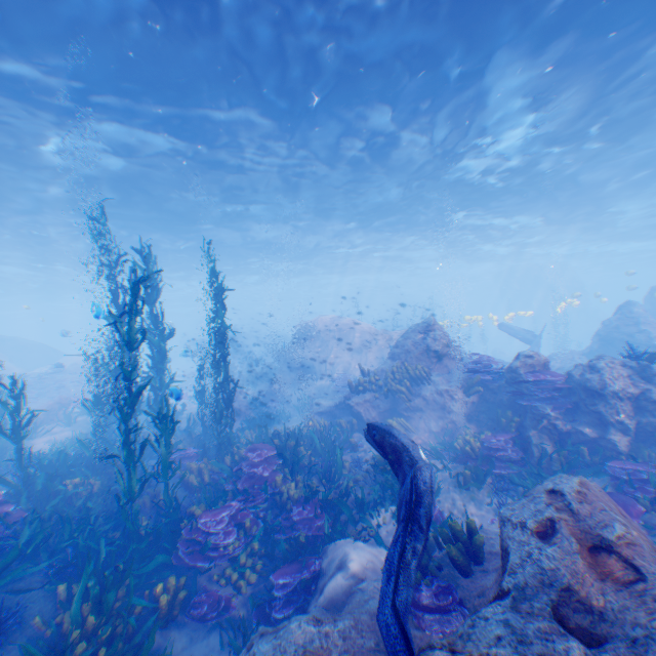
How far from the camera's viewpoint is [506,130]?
47.0 feet

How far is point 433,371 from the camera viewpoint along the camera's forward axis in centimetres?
1232

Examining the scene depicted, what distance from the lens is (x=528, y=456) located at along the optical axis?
27.6 feet

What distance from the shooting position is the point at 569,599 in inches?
121

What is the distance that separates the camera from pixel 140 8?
26.8ft

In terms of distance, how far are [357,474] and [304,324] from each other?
44.4ft

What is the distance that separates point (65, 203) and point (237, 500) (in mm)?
20315

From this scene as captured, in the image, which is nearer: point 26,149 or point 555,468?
point 555,468

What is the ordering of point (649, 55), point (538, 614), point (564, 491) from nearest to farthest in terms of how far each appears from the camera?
point (538, 614) → point (564, 491) → point (649, 55)

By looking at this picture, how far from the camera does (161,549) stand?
24.2ft

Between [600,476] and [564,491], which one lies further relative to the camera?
[600,476]

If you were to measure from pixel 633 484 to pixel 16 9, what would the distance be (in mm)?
17644

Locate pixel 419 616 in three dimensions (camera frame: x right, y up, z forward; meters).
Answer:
(1.25, -3.93, 4.46)

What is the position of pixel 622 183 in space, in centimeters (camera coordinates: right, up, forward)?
(1878, 918, 2091)

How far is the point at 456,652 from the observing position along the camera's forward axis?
8.33ft

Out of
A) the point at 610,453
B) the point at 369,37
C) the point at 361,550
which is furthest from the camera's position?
the point at 369,37

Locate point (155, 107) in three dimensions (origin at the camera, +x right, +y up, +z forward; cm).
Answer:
(-609, 779, 1157)

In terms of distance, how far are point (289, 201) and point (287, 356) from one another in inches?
392

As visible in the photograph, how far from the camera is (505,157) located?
16625 millimetres

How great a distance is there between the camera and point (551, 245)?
1449 inches

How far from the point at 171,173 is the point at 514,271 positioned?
159ft

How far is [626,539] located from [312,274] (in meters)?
42.8

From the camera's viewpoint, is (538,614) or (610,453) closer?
(538,614)
